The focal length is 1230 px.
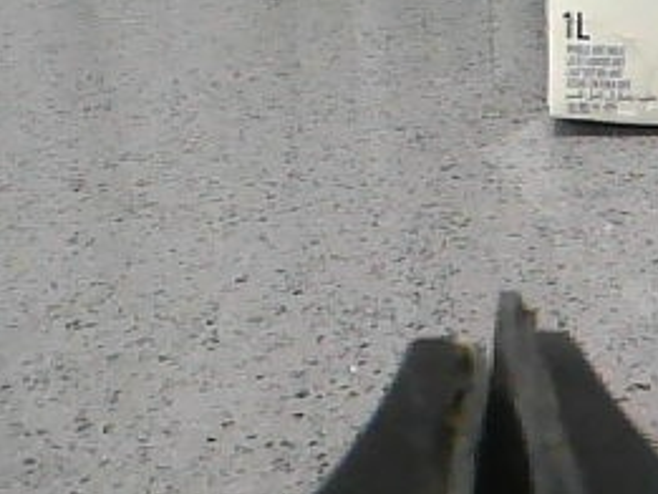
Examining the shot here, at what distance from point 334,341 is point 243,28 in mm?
247

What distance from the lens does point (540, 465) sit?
9.3 cm

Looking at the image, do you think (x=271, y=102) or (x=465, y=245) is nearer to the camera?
(x=465, y=245)

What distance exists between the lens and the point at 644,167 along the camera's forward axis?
1.154ft

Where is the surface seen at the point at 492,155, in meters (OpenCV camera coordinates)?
(0.050, -0.028, 0.373)

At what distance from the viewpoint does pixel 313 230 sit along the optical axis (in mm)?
342

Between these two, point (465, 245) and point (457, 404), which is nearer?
point (457, 404)

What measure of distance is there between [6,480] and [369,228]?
118 mm

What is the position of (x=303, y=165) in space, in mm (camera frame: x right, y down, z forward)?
(-8, -25, 382)

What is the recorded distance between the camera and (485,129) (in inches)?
15.39

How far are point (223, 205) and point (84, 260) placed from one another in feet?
0.140

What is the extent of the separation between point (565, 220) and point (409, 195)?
49 millimetres

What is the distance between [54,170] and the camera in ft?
1.314

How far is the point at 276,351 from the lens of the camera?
0.291 metres

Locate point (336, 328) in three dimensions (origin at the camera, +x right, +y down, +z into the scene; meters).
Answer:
(0.002, 0.019, 0.296)

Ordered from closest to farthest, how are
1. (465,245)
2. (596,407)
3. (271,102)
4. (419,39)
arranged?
(596,407) < (465,245) < (271,102) < (419,39)

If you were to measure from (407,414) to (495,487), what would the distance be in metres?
0.017

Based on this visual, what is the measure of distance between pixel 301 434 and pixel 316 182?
0.400 feet

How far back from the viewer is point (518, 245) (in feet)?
1.053

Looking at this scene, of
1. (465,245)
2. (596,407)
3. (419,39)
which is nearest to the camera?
(596,407)

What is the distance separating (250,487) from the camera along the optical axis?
25.0cm

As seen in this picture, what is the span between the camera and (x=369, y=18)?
503 millimetres
